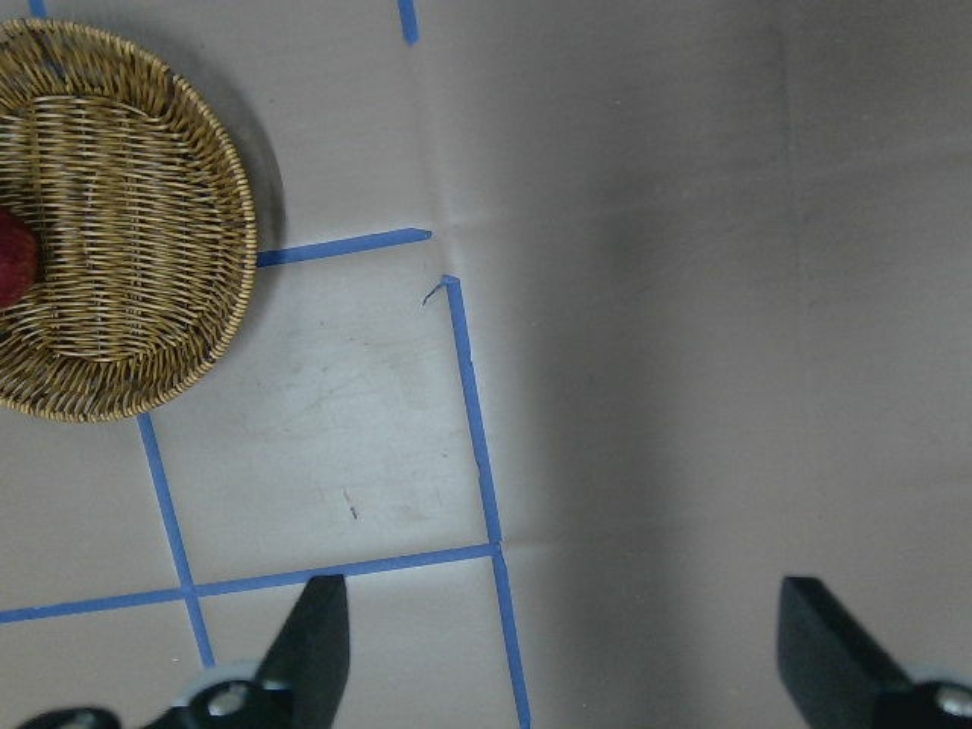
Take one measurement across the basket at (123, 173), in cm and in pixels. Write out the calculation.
Real span ≈ 23.3 cm
Edge pixels: (128, 41), (128, 415)
Span in the image = 415 - 41 = 374 px
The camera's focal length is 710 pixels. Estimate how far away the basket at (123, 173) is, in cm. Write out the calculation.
Distance = focal length · real span / span in the image = 710 · 23.3 / 374 = 44.2 cm
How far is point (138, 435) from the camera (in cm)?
51.2
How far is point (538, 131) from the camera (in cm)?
46.4
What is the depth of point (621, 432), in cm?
51.1
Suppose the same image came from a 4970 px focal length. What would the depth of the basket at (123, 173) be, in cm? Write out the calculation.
Distance = focal length · real span / span in the image = 4970 · 23.3 / 374 = 309.6 cm
